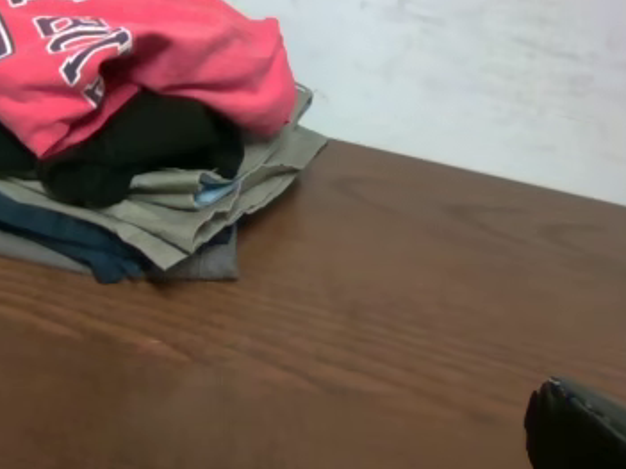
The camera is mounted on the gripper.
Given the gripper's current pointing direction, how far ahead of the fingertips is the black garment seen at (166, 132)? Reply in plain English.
The black garment seen at (166, 132) is 26.4 cm ahead.
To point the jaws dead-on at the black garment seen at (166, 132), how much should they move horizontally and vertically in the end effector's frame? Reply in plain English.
In gripper coordinates, pointing the fingers straight at the black garment seen at (166, 132) calls for a shift of 5.3 cm to the left and 4.3 cm down.
